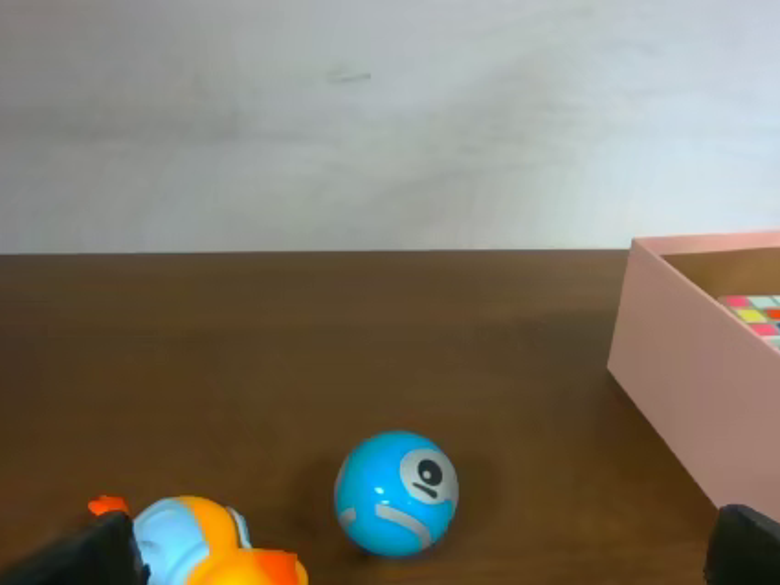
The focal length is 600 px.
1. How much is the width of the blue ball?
55 millimeters
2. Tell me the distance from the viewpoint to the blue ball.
261 millimeters
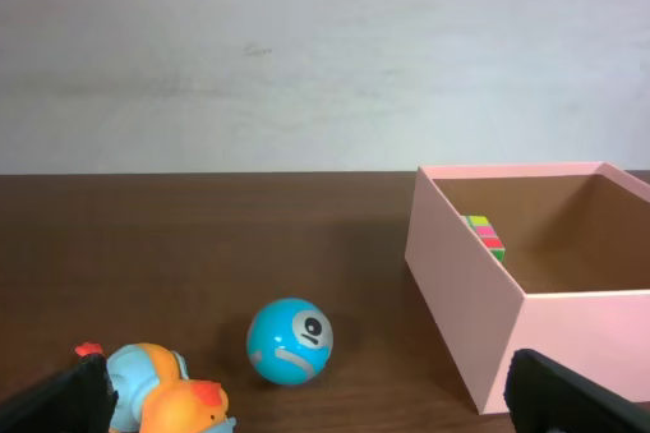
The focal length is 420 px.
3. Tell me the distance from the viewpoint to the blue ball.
262 millimeters
